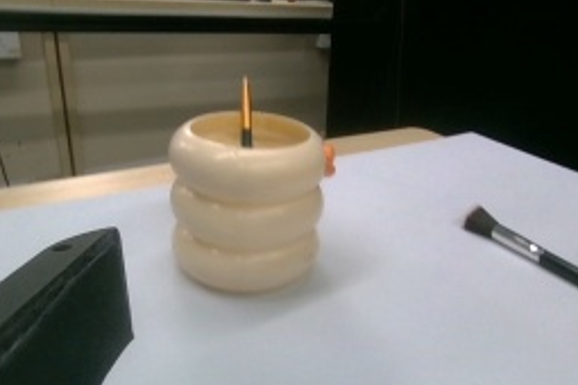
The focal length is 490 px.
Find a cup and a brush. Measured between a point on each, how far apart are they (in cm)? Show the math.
Cup: pixel (245, 191), depth ≈ 28.6 cm
Brush: pixel (481, 225), depth ≈ 42.7 cm
Gap in the image plane ≈ 18.7 cm
Depth gap = 42.7 - 28.6 = 14.1 cm
Straight-line distance = √(gap in the image plane² + depth gap²) = √(18.7² + 14.1²) = 23.4 cm
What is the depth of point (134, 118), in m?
1.540
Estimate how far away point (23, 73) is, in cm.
128.9
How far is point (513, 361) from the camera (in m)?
0.290
